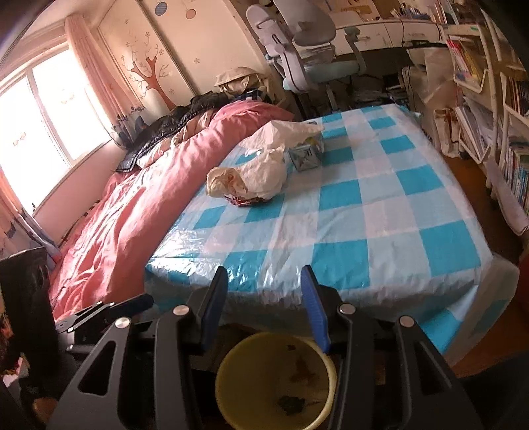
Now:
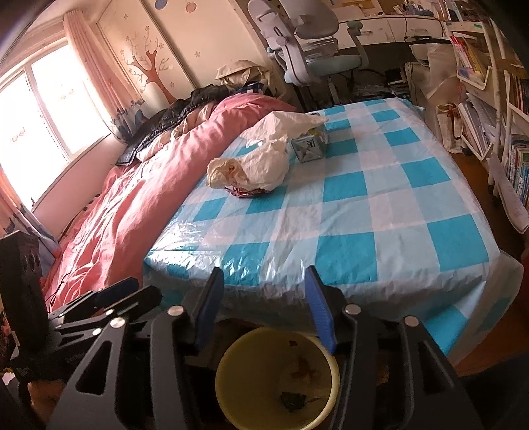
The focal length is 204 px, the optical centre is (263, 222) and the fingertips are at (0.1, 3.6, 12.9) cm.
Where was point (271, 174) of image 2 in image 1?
[269, 183]
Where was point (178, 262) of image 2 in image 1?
[179, 268]
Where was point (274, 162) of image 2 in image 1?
[272, 171]
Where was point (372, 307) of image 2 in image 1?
[366, 309]
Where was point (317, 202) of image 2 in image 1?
[314, 211]
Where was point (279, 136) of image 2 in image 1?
[277, 145]
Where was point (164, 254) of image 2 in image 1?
[165, 261]
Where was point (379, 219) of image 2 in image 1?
[374, 226]
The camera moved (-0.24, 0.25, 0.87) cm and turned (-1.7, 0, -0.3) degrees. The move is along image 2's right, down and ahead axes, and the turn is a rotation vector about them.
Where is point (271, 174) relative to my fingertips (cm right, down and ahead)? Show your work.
Match in image 1: (269, 183)
Lens distortion: small
With the camera's turn undone = (269, 183) rotated by (1.7, 0, 0.3) degrees = (269, 177)
Shift in y = 177 − 174 = 3 px, too small to triangulate
Depth by eye ≈ 28.0 cm
Right of the camera ≈ 1.2 cm
Down from the camera ≈ -6.7 cm
Offset = (right, down, depth) − fingertips = (1.2, -6.7, 28.0) − (0.1, 3.6, 12.9) = (1.1, -10.3, 15.1) cm
Between the fingers? no
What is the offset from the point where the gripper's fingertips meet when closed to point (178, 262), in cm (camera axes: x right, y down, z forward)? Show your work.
Match in image 1: (179, 268)
Lens distortion: small
With the camera's turn undone = (179, 268) rotated by (1.7, 0, 0.3) degrees = (179, 261)
Shift in x = 179 − 178 = 1 px, too small to triangulate
Depth by eye ≈ 27.9 cm
Right of the camera ≈ -12.5 cm
Down from the camera ≈ 5.9 cm
Offset = (right, down, depth) − fingertips = (-12.5, 5.9, 27.9) − (0.1, 3.6, 12.9) = (-12.6, 2.3, 15.0) cm
Between the fingers? no
